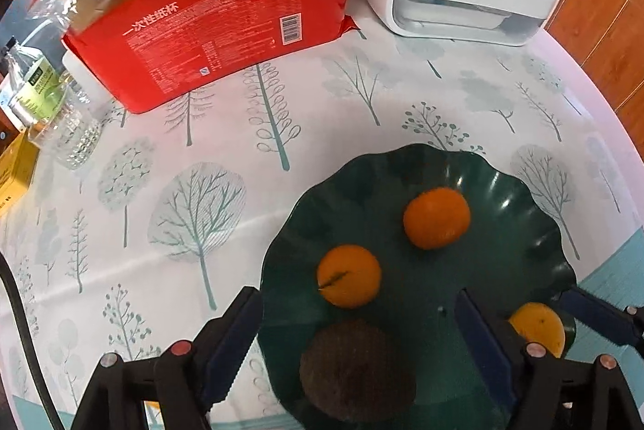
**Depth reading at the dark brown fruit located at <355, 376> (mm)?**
126

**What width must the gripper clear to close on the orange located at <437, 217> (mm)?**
47

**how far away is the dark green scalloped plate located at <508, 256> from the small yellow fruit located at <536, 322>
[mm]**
64

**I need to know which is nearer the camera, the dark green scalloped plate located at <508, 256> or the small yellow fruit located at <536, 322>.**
small yellow fruit

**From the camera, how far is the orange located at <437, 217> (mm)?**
178

